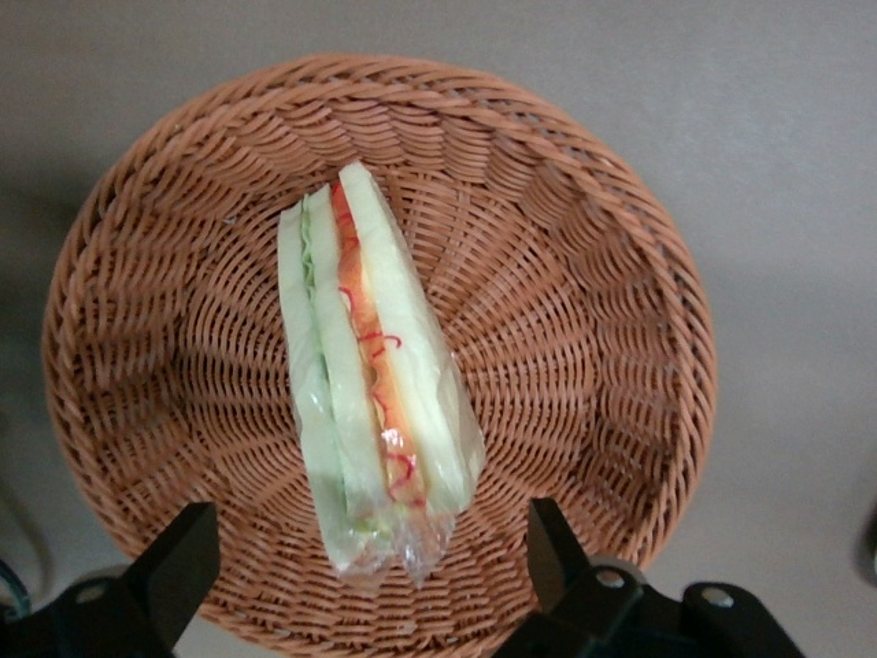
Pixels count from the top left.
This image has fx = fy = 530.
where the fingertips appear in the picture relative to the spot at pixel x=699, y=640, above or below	above
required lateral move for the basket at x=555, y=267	right
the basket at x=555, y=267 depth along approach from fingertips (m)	0.102
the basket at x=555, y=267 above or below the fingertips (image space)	above
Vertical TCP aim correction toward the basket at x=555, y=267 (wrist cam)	up
